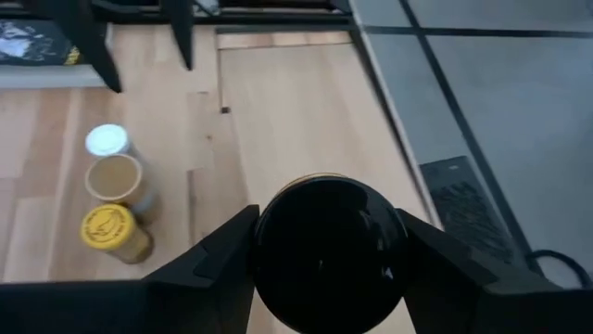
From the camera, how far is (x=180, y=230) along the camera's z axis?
433 mm

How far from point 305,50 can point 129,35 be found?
1.221 feet

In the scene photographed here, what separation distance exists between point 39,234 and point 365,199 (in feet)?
1.60

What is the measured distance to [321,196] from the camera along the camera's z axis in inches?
3.27

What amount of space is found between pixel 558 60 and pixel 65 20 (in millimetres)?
2798

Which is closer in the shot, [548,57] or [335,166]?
[335,166]

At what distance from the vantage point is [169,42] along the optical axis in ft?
1.91

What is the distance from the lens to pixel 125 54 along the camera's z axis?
0.55 m

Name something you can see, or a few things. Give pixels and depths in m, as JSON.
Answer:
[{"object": "black-lidded jar", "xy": [326, 246], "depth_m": 0.082}]

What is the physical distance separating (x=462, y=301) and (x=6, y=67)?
2.220ft

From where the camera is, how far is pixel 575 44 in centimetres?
219.2

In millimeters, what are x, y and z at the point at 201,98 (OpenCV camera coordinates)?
(-173, -128, 536)

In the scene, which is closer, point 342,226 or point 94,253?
point 342,226

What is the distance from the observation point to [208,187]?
467mm

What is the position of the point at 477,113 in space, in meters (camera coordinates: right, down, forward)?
(1.020, -0.323, 1.701)

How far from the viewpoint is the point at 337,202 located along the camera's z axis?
0.08m

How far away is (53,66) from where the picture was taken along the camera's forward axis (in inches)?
19.15

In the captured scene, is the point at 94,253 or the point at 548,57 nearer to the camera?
the point at 94,253
